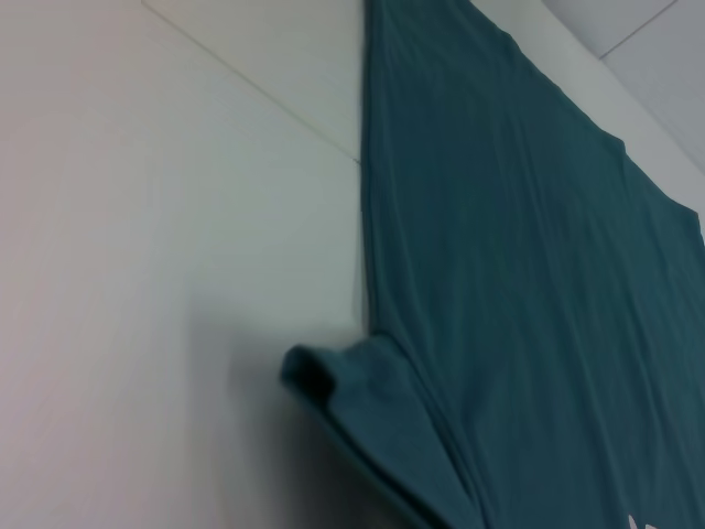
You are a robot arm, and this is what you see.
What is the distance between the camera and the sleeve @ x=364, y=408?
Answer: Around 0.241 metres
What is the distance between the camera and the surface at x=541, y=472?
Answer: Around 0.308 metres
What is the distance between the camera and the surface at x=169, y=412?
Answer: Around 0.194 metres
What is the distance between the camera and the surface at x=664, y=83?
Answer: Around 0.931 metres
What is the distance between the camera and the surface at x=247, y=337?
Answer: Around 0.229 metres
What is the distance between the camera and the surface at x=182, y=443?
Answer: Around 0.192 metres
